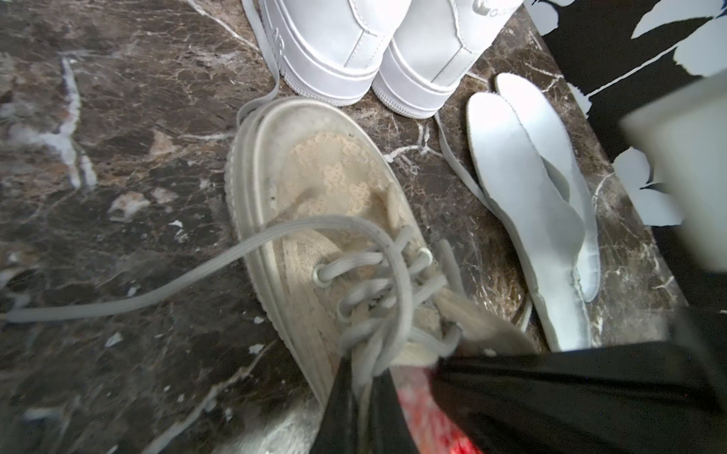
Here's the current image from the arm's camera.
At what distance from the camera does point <471, 210> appear? Report lengths in centimetres. No need to be exact.
24
At what distance from the camera does point <343, 386> appear? Report lengths in centimetres. No need to be exact.
8
At what distance from the camera does point <287, 68> appear? Report lengths in centimetres. No need to be exact.
18
At what distance from the camera does point <313, 81> appear? Report lengths in centimetres. No need to be exact.
17
At what distance from the camera does point <565, 265> appear? Report lengths in centimetres. No need to be exact.
25
